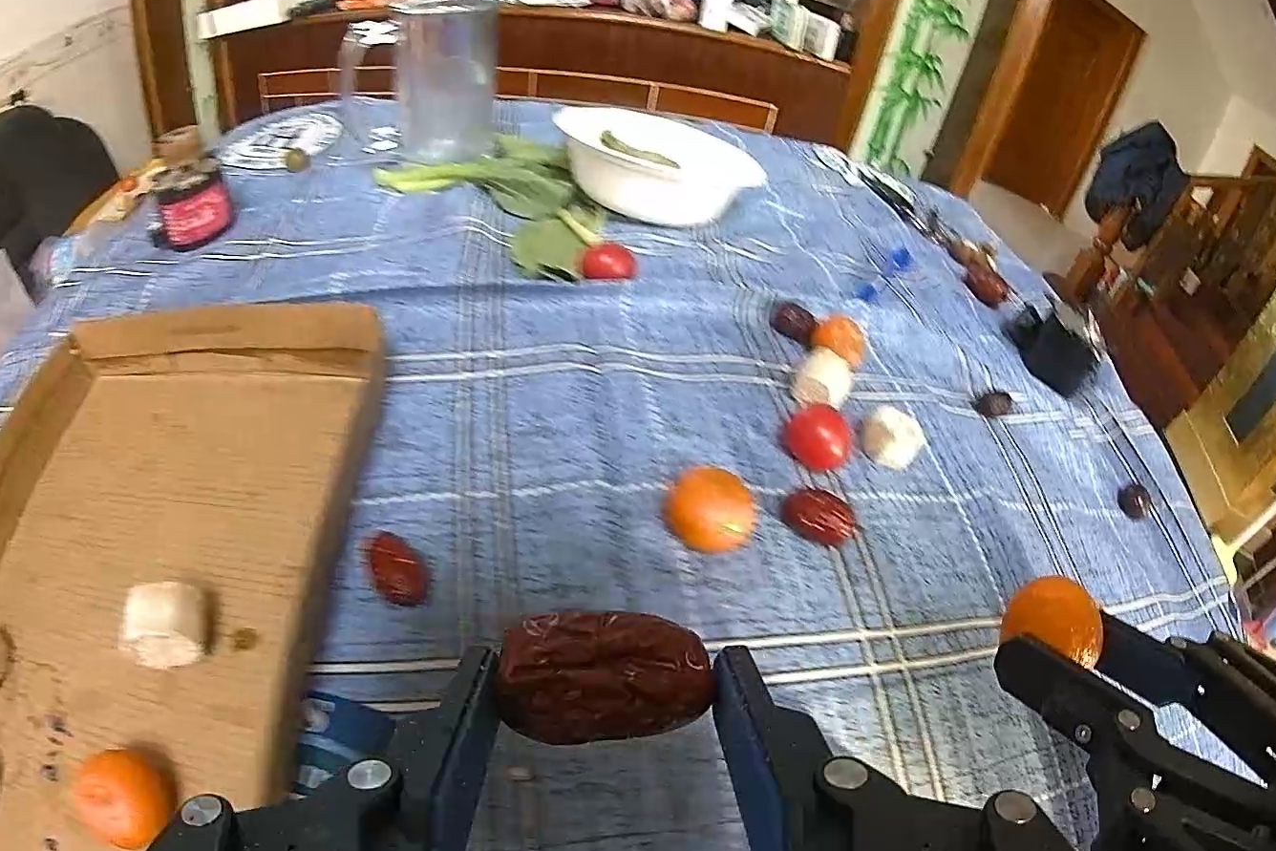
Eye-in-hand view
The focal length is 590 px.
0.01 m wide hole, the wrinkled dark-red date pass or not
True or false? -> false
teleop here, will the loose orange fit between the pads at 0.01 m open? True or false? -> false
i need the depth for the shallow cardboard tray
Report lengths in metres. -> 0.228
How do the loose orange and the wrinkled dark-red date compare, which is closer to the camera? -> wrinkled dark-red date
